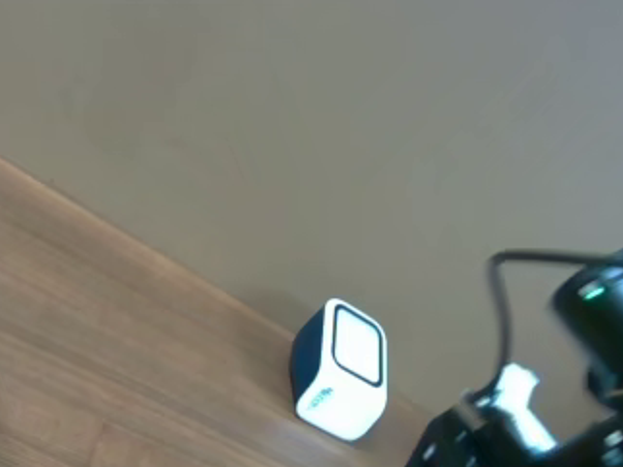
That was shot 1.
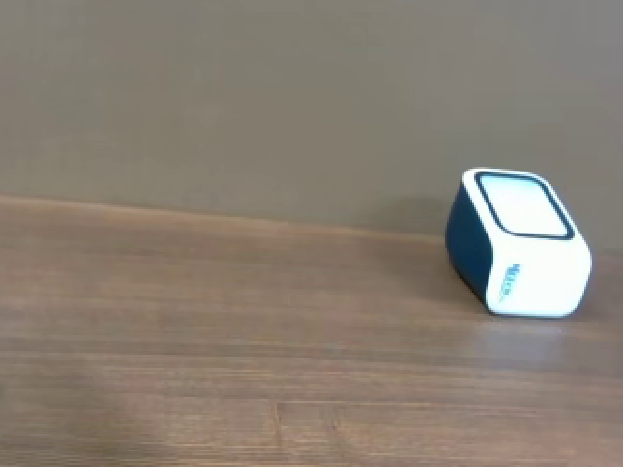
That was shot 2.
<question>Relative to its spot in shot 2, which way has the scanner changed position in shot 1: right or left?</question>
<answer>Left.</answer>
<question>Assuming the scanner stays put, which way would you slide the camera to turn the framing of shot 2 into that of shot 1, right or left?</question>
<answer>Right.</answer>
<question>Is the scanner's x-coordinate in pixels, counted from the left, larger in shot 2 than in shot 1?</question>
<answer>Yes.</answer>
